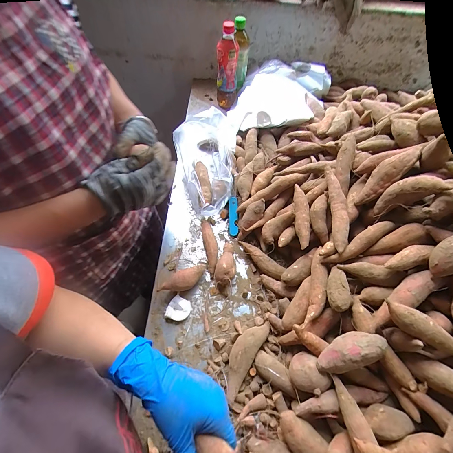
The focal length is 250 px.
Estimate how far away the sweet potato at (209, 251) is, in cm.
53.7
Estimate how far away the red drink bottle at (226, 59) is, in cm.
73.8
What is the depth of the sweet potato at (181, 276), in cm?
49.0
